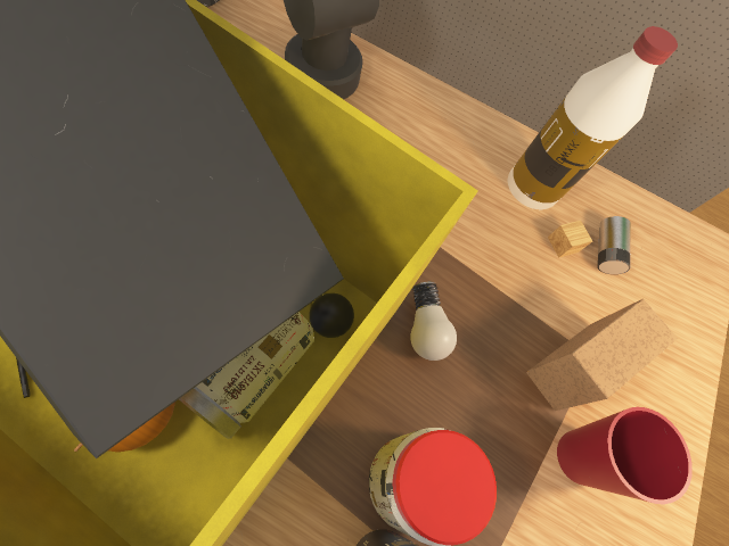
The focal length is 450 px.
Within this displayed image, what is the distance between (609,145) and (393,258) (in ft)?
0.846

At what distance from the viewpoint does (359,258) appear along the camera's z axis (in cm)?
41.1

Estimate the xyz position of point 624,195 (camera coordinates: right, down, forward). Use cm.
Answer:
(33.8, -10.1, 58.2)

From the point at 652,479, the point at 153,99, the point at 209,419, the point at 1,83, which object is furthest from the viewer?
the point at 652,479

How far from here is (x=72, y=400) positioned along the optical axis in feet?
0.547

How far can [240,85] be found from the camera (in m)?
0.322

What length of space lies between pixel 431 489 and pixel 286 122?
0.277 m

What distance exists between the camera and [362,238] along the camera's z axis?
0.379m

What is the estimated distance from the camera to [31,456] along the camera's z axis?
0.360 metres

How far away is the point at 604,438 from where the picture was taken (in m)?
0.357

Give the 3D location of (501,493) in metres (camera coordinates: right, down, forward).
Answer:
(0.125, 0.201, 0.409)

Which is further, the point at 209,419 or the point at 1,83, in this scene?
the point at 209,419

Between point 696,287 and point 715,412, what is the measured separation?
1.350m

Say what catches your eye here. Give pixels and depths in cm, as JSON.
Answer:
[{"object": "bottle", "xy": [589, 122], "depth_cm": 42.4}, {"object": "ball", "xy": [332, 315], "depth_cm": 40.5}, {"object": "block", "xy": [570, 239], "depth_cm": 50.3}, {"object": "cup", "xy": [636, 455], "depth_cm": 40.0}]

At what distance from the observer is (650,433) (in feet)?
1.258

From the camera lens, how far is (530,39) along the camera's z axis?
66.5 cm

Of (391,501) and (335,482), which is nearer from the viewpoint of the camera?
(391,501)

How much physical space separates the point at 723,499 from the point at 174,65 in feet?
6.211
